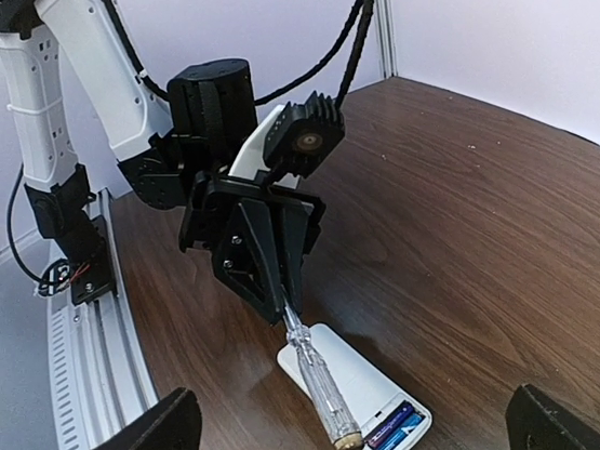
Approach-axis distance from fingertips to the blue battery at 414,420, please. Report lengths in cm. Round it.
10cm
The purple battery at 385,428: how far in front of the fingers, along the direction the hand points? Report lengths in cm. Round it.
9cm
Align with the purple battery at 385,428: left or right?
right
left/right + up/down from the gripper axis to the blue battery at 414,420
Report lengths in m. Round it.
right by 0.05m, then down by 0.14m
